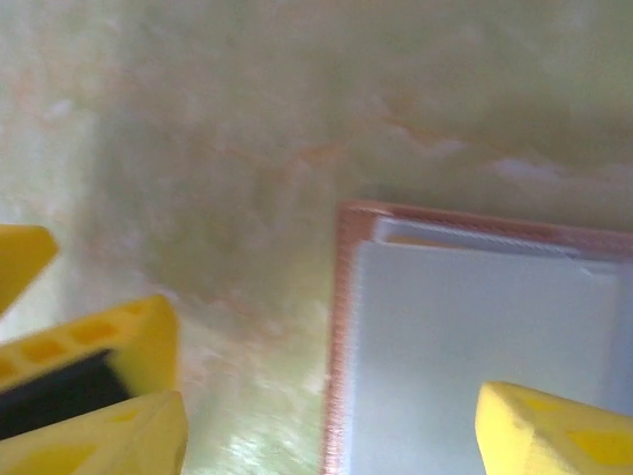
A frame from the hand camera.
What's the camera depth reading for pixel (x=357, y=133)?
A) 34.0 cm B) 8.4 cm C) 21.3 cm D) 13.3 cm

D) 13.3 cm

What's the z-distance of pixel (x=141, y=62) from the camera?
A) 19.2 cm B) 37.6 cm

A) 19.2 cm

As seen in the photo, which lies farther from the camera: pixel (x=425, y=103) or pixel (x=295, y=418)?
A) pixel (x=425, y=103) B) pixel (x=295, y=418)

B) pixel (x=295, y=418)

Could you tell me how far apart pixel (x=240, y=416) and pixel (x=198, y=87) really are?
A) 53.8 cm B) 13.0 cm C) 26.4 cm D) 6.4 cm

B) 13.0 cm

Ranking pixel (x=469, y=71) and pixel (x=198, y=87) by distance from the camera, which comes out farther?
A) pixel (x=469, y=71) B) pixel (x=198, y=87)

B) pixel (x=198, y=87)

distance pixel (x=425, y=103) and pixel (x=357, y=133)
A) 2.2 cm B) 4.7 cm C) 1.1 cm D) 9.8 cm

A) 2.2 cm

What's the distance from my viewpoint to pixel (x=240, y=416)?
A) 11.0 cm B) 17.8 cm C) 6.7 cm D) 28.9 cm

B) 17.8 cm

